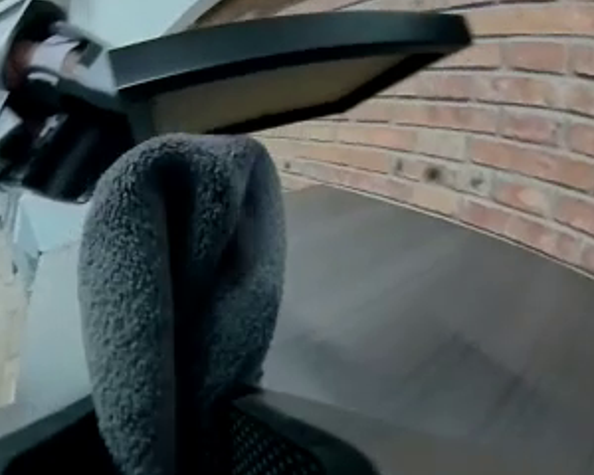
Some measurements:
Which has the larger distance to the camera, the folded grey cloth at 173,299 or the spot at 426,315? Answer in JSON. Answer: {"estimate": "spot at 426,315"}
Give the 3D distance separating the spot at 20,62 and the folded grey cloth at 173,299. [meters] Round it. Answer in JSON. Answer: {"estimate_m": 0.19}
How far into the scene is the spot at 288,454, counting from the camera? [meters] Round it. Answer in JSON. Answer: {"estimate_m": 0.07}
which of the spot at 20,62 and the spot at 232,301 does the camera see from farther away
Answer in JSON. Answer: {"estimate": "spot at 20,62"}
